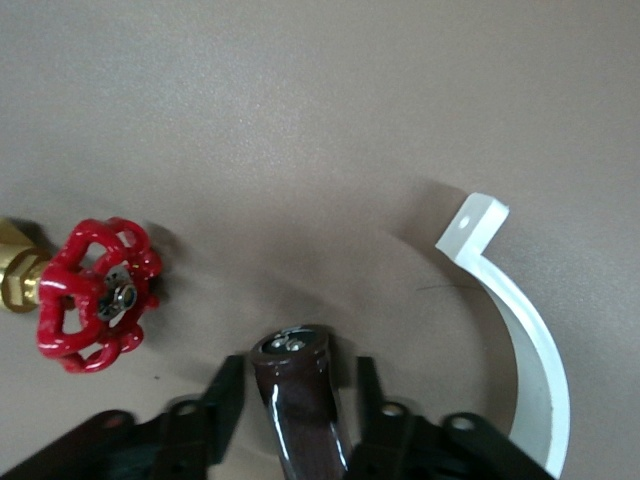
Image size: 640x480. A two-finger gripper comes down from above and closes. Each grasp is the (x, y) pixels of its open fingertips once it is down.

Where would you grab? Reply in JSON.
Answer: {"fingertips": [[23, 294], [208, 279]]}

